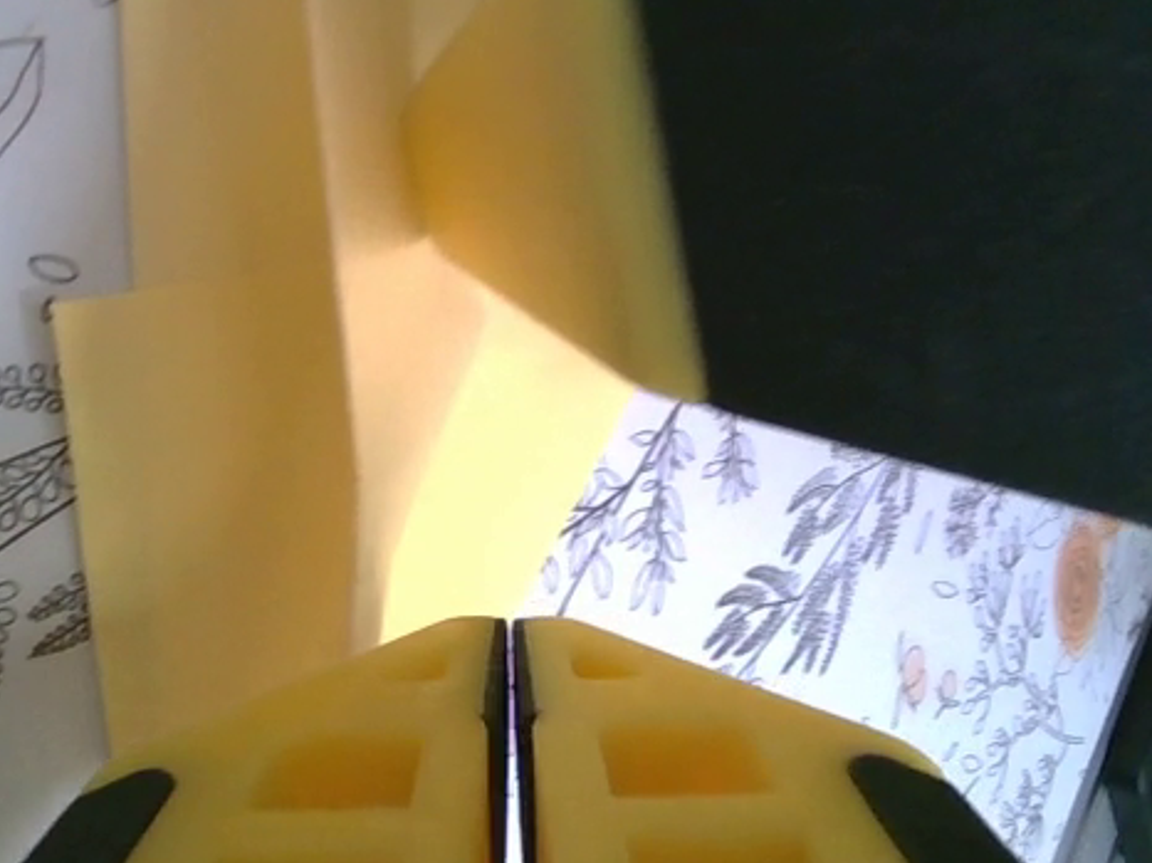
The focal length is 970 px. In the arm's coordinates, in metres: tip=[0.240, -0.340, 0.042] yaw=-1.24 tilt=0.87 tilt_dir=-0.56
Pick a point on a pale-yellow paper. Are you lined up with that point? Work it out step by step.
Pale-yellow paper: pixel (332, 446)
Going straight down, the gripper lands at: (348, 604)
Offset right in the image ≈ -0.003 m
Offset up in the image ≈ 0.019 m
Image right, in the arm's axes = (cos(yaw), sin(yaw)) = (cos(-1.24), sin(-1.24)) = (0.325, -0.946)
Image up, in the arm's axes = (-sin(yaw), cos(yaw)) = (0.946, 0.325)
Move = offset right * image right + offset up * image up = -0.003 * (0.325, -0.946) + 0.019 * (0.946, 0.325) = (0.017, 0.009) m
New position = tip + move = (0.240, -0.340) + (0.017, 0.009) = (0.257, -0.331) m
Distance to move = sqrt(0.017^2 + 0.009^2) = 0.019 m
Lined up (within 0.02 m)? 0.019 < 0.02, so yes
